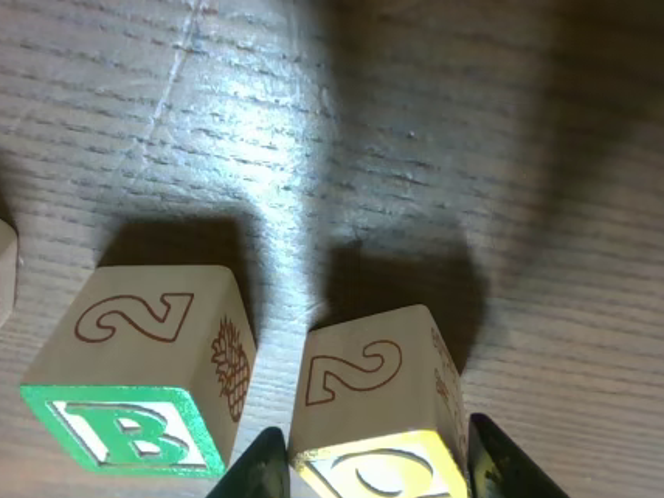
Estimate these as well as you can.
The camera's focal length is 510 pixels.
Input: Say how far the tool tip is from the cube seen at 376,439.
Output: 14 millimeters, roughly.
